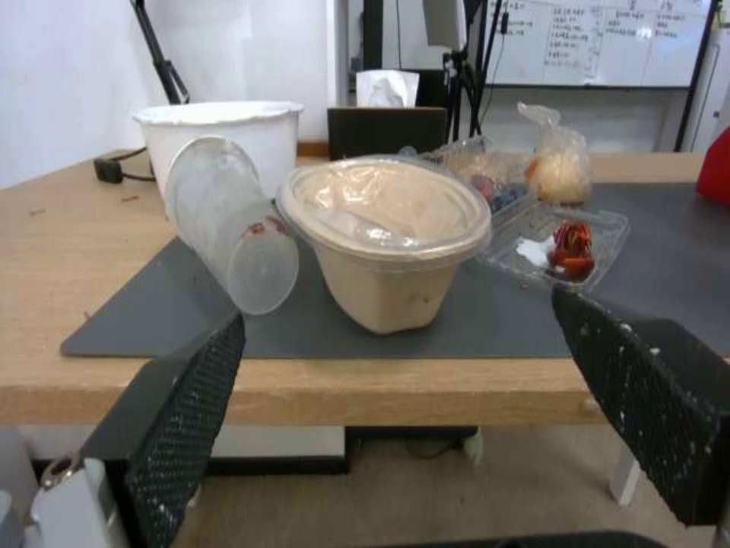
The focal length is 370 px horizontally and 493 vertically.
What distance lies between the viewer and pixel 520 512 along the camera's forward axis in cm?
106.9

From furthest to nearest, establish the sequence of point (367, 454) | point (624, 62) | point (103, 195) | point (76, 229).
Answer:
point (624, 62) → point (367, 454) → point (103, 195) → point (76, 229)

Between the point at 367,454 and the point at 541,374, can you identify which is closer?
the point at 541,374

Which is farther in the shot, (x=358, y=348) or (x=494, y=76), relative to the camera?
(x=494, y=76)

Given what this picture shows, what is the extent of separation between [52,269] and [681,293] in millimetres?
594

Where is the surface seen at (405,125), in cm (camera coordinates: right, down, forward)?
(8.0, -22.1, 71.7)

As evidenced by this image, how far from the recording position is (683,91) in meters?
2.497

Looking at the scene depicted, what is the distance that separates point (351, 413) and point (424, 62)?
2.722 m

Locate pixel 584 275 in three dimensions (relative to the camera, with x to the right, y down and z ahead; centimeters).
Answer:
(20.5, -0.2, 34.1)

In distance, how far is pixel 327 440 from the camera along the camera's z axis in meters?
1.146

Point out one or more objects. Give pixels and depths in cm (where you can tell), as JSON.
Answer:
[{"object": "bowl", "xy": [384, 227]}, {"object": "cup", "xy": [229, 227], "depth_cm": 28.0}]

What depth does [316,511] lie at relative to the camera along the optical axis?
1078 mm

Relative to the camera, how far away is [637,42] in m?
2.346

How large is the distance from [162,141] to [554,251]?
0.464 metres

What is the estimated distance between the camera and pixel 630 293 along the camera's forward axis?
31.8cm

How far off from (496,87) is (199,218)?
2607 millimetres

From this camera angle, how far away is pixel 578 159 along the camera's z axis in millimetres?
506

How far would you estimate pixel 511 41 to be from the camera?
2.348 meters
